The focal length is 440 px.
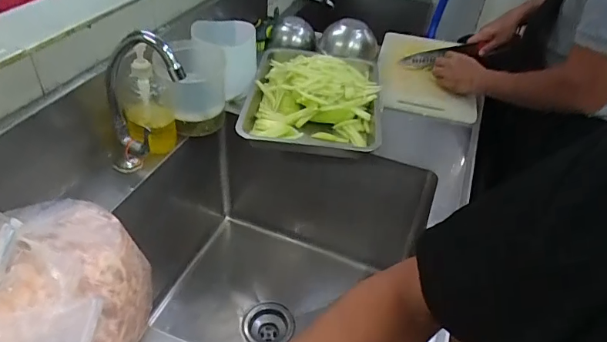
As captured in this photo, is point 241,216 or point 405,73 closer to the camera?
point 405,73

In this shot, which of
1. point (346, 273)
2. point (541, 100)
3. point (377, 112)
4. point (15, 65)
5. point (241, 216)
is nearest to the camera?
point (15, 65)

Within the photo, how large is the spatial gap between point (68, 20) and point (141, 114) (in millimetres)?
217

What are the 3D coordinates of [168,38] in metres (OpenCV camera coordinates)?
(-0.284, -0.279, 0.928)

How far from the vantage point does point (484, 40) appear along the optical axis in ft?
3.537

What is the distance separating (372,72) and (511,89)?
0.315 metres

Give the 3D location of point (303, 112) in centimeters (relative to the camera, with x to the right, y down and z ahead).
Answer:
(0.1, -12.3, 93.3)

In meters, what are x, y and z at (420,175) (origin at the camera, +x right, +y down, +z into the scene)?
(0.236, 0.009, 0.888)

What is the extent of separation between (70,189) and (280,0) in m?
1.078

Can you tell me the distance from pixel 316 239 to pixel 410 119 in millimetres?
380

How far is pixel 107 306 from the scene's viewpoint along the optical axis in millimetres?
531

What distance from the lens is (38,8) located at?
30.05 inches

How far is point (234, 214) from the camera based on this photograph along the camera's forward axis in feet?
4.141

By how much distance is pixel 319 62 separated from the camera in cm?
100.1

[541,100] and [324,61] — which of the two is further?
[324,61]

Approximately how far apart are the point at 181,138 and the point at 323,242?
0.448 metres

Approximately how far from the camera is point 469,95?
1.036m

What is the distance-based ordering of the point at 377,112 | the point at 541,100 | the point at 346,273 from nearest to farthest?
the point at 541,100
the point at 377,112
the point at 346,273

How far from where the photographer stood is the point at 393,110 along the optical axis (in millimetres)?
1025

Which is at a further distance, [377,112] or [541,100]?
[377,112]

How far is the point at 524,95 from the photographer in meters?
0.888

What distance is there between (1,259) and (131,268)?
0.146 meters

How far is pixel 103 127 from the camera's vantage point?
0.798 meters
